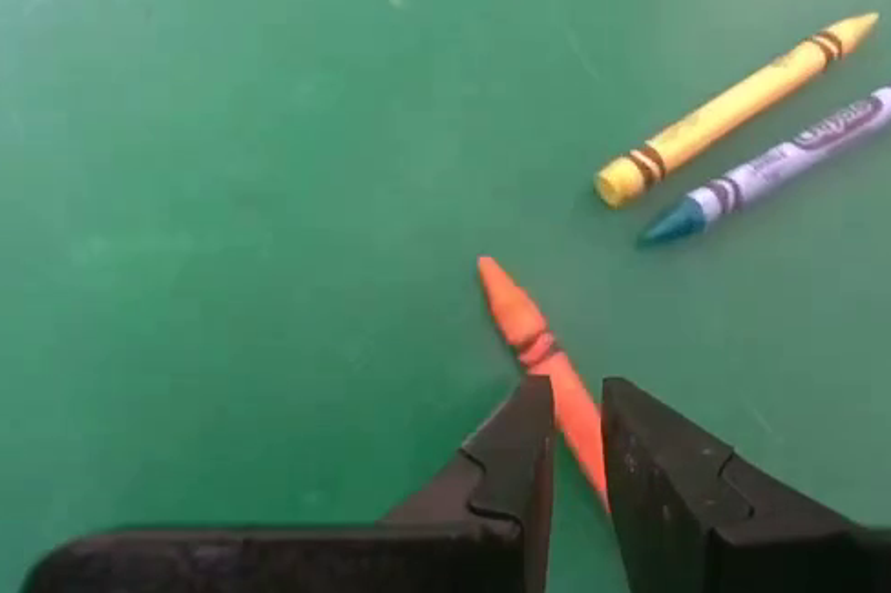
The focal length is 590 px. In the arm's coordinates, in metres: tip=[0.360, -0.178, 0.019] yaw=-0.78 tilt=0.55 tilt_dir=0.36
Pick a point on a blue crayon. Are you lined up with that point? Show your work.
Blue crayon: pixel (795, 157)
Going straight down, the gripper lands at: (552, 400)
Gap right in the picture ≈ 0.056 m
Gap up in the picture ≈ 0.056 m
Picture right, in the arm's axes = (cos(yaw), sin(yaw)) = (cos(-0.78), sin(-0.78)) = (0.711, -0.703)
Picture up, in the arm's axes = (-sin(yaw), cos(yaw)) = (0.703, 0.711)
Move = gap right × picture right + gap up × picture up = 0.056 × (0.711, -0.703) + 0.056 × (0.703, 0.711) = (0.079, 0.000) m
Goal = tip + move = (0.360, -0.178) + (0.079, 0.000) = (0.439, -0.178) m
Distance to move = √(0.079² + 0.000²) = 0.079 m
Lined up (within 0.02 m)? 0.079 ≥ 0.02, so no
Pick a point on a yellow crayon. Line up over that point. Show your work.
Yellow crayon: pixel (738, 106)
Going straight down, the gripper lands at: (552, 400)
Gap right in the picture ≈ 0.043 m
Gap up in the picture ≈ 0.068 m
Picture right, in the arm's axes = (cos(yaw), sin(yaw)) = (cos(-0.78), sin(-0.78)) = (0.711, -0.703)
Picture up, in the arm's axes = (-sin(yaw), cos(yaw)) = (0.703, 0.711)
Move = gap right × picture right + gap up × picture up = 0.043 × (0.711, -0.703) + 0.068 × (0.703, 0.711) = (0.078, 0.018) m
Goal = tip + move = (0.360, -0.178) + (0.078, 0.018) = (0.438, -0.160) m
Distance to move = √(0.078² + 0.018²) = 0.080 m
Lined up before moving (within 0.02 m)? 0.080 ≥ 0.02, so no
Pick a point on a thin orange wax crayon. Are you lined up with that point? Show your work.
Thin orange wax crayon: pixel (539, 345)
Going straight down, the gripper lands at: (552, 400)
Gap right in the picture ≈ -0.004 m
Gap up in the picture ≈ 0.011 m
Picture right, in the arm's axes = (cos(yaw), sin(yaw)) = (cos(-0.78), sin(-0.78)) = (0.711, -0.703)
Picture up, in the arm's axes = (-sin(yaw), cos(yaw)) = (0.703, 0.711)
Move = gap right × picture right + gap up × picture up = -0.004 × (0.711, -0.703) + 0.011 × (0.703, 0.711) = (0.005, 0.011) m
Goal = tip + move = (0.360, -0.178) + (0.005, 0.011) = (0.365, -0.167) m
Distance to move = √(0.005² + 0.011²) = 0.012 m
Lined up (within 0.02 m)? 0.012 < 0.02, so yes
